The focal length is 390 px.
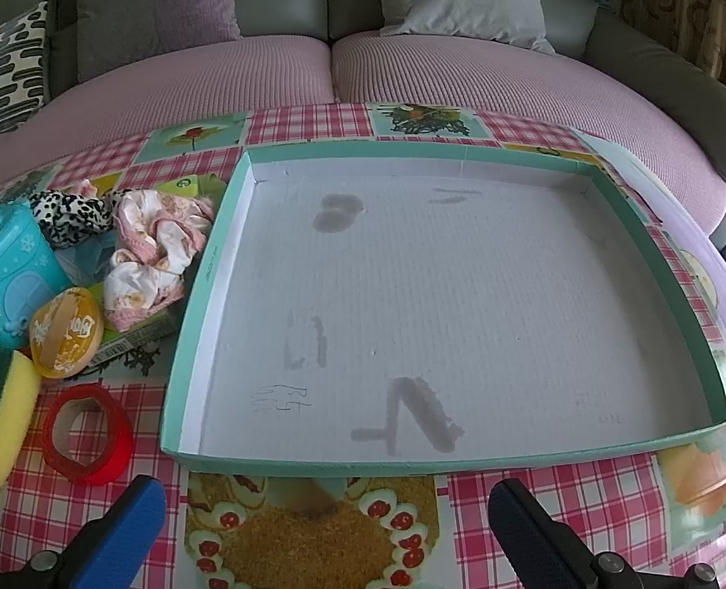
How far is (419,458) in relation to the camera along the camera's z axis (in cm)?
15.8

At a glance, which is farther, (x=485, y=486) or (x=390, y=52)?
(x=390, y=52)

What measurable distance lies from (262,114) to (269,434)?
0.349 meters

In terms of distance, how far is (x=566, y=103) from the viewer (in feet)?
1.605

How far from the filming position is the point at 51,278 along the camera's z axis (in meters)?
0.190

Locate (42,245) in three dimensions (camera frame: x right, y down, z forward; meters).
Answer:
(-0.192, -0.041, 0.178)

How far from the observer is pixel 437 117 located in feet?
1.258

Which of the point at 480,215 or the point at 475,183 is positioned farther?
the point at 475,183

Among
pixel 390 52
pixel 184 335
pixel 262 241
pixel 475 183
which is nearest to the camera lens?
pixel 184 335

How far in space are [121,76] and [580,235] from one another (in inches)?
33.42

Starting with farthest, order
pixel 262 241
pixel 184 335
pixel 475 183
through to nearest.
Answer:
pixel 475 183 → pixel 262 241 → pixel 184 335

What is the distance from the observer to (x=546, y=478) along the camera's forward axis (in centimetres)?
15.3

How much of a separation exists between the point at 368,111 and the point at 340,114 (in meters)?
0.030

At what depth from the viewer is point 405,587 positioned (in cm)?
12.2

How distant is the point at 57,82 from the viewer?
70.2 centimetres

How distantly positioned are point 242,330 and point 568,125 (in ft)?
1.686

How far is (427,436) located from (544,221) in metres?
0.188

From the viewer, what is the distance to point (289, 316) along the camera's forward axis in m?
0.206

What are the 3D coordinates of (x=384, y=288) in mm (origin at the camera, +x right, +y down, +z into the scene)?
(12, -3, 219)

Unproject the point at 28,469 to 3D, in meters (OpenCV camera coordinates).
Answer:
(-0.188, 0.089, 0.141)

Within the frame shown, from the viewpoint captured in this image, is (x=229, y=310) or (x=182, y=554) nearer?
(x=182, y=554)

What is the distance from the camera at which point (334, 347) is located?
0.194 m

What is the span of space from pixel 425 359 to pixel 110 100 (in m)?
0.676
